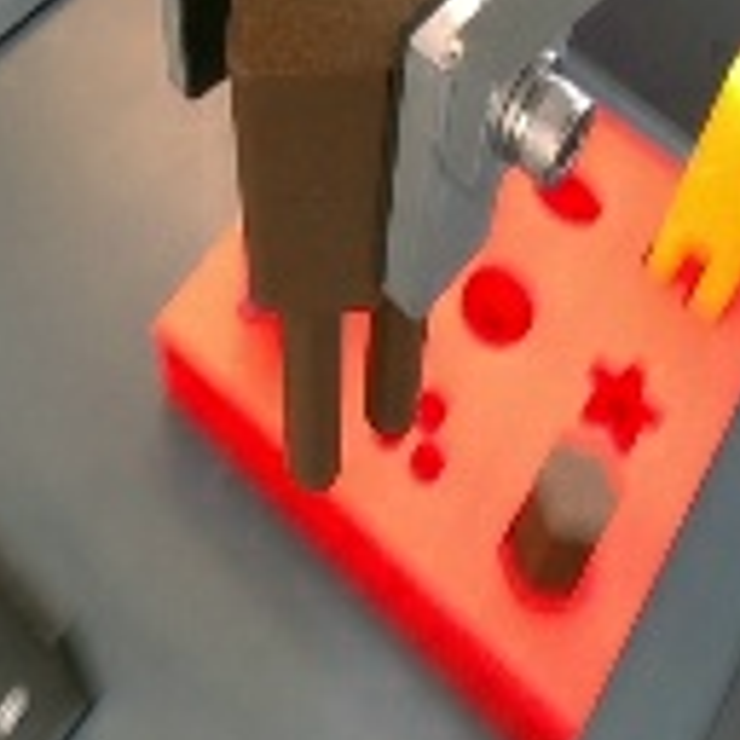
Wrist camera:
1. What's the range from the camera to the spot at pixel column 141, row 78?
54.8 centimeters.
2. Is the spot at pixel column 72, row 332 located more distant from the camera compared to the spot at pixel column 528, row 708?
Yes.
3. If I drew a straight line from the spot at pixel column 349, row 575 to the spot at pixel column 528, row 708, how long would it be?
That's roughly 9.5 centimeters.
